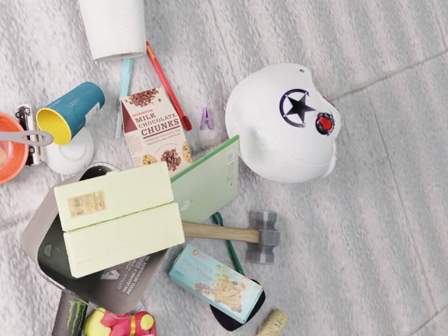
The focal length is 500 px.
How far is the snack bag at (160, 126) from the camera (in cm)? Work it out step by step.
Endpoints: (142, 91), (171, 176)
Physical size ≈ 18.1 cm
Apparent size = √((171 − 142)² + (176 − 91)²) = 90 px
Distance = focal length × physical size / apparent size = 500 × 18.1 / 90 = 100.6 cm
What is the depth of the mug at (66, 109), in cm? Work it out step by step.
Endpoints: (95, 83), (47, 132)
Physical size ≈ 12.6 cm
Apparent size = √((95 − 47)² + (132 − 83)²) = 69 px
Distance = focal length × physical size / apparent size = 500 × 12.6 / 69 = 91.3 cm
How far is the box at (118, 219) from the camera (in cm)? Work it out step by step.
Endpoints: (63, 236), (178, 206)
Physical size ≈ 17.8 cm
Apparent size = √((178 − 63)² + (236 − 206)²) = 119 px
Distance = focal length × physical size / apparent size = 500 × 17.8 / 119 = 74.8 cm
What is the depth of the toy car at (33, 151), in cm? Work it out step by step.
Endpoints: (22, 104), (35, 165)
Physical size ≈ 11.5 cm
Apparent size = √((35 − 22)² + (165 − 104)²) = 62 px
Distance = focal length × physical size / apparent size = 500 × 11.5 / 62 = 92.7 cm
